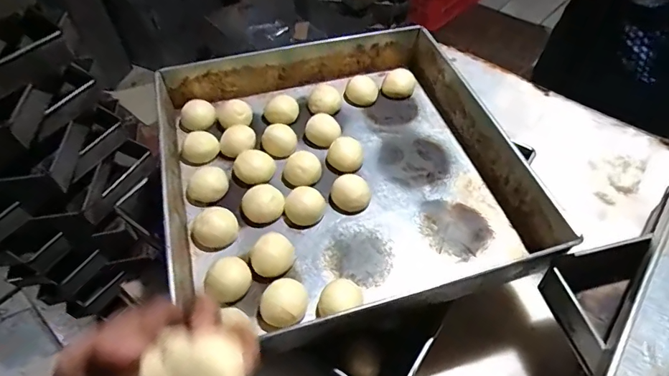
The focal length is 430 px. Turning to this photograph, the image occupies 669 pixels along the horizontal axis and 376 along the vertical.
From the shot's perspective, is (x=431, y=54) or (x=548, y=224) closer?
(x=548, y=224)

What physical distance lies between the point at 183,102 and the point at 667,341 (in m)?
0.634

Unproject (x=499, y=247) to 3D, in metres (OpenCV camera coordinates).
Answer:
(0.197, 0.071, 0.516)

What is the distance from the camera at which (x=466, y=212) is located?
1.791 ft

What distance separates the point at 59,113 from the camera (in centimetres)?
97.3

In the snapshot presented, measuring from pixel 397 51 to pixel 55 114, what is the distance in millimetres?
768

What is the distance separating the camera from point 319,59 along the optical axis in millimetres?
667

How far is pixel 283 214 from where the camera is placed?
53.9 centimetres

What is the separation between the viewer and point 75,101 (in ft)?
3.312

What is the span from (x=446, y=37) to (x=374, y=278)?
228.3 centimetres

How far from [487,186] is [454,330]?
0.622 feet

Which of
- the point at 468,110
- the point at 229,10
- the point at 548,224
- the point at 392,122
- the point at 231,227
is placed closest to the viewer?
the point at 548,224

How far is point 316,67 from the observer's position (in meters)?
0.675

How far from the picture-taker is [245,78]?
2.151 feet

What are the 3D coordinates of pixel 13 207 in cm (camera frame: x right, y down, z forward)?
(-70.5, 4.3, 95.0)

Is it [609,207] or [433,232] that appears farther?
[609,207]

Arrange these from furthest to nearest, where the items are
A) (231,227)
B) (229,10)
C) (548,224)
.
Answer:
(229,10) → (231,227) → (548,224)

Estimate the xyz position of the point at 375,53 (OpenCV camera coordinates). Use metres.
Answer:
(0.065, -0.215, 0.690)

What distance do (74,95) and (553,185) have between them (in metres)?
1.018

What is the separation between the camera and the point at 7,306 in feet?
5.173

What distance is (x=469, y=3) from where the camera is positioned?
2.394 m

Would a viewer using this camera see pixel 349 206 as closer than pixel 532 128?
Yes

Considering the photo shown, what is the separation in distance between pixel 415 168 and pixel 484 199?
97 millimetres
